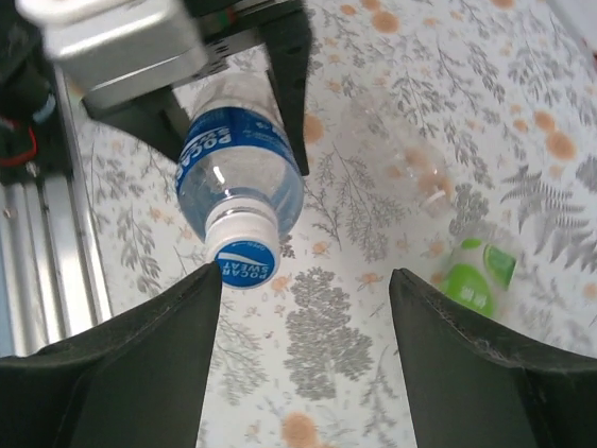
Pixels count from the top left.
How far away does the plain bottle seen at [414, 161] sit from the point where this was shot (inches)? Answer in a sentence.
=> It's roughly 20.0 in from the lens.
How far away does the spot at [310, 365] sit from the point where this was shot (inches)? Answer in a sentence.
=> It's roughly 16.2 in from the lens.
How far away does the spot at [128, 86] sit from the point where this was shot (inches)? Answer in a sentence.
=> It's roughly 5.4 in from the lens.
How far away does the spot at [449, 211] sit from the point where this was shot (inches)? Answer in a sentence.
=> It's roughly 19.2 in from the lens.
